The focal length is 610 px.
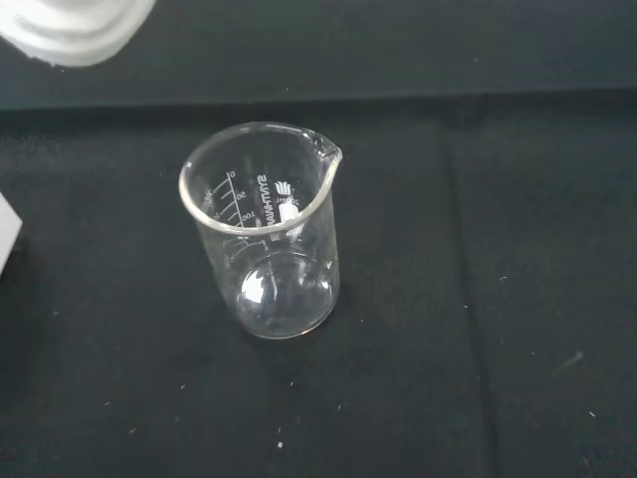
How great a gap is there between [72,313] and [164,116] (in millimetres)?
169

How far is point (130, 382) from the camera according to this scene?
0.312m

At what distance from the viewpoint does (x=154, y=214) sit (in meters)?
0.384

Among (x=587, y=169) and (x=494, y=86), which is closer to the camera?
(x=587, y=169)

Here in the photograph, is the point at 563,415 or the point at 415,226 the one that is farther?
the point at 415,226

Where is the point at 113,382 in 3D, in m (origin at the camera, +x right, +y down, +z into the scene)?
(-0.106, 0.073, 0.313)

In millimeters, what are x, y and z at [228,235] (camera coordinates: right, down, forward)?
(-39, -2, 253)

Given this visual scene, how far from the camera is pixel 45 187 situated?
15.81 inches

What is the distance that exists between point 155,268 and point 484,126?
240 millimetres

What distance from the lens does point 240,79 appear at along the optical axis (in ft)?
1.531

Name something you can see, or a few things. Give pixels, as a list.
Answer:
- beaker (264,233)

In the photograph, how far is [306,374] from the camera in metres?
0.311

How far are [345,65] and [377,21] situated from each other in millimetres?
64

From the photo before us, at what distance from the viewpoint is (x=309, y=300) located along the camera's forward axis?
307mm

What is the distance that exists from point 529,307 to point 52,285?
10.56 inches

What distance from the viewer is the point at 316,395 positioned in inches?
11.96

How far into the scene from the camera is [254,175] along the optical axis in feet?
0.988

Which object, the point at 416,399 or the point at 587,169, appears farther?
the point at 587,169
